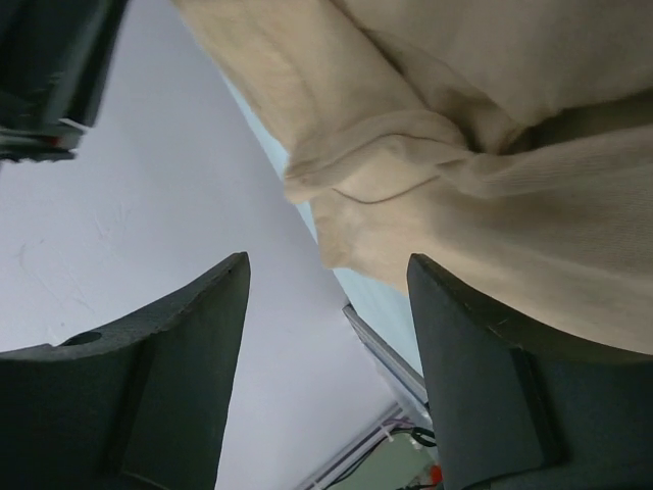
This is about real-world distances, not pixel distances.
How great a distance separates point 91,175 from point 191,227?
12.2 centimetres

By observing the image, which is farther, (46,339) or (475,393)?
(46,339)

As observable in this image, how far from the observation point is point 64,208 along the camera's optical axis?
16.86 inches

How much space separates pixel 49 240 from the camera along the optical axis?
0.429 metres

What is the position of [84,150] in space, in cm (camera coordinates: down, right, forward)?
(-8.2, -26.2, 42.4)

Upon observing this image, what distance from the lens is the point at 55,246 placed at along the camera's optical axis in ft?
1.418

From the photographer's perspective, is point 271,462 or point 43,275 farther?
point 271,462

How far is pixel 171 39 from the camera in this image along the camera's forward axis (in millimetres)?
436

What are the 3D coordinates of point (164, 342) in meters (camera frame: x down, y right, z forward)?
(0.023, -0.033, 0.079)

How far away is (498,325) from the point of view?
0.084m

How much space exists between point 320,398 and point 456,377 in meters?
0.606

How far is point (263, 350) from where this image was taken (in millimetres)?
579

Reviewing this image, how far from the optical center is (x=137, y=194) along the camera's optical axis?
0.456 meters

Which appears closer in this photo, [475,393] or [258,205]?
[475,393]

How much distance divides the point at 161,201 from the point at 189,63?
16.1 cm

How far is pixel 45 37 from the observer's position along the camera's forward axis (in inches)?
6.56

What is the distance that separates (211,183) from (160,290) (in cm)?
15.1

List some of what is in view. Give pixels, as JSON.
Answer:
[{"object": "beige t-shirt", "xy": [490, 203]}]
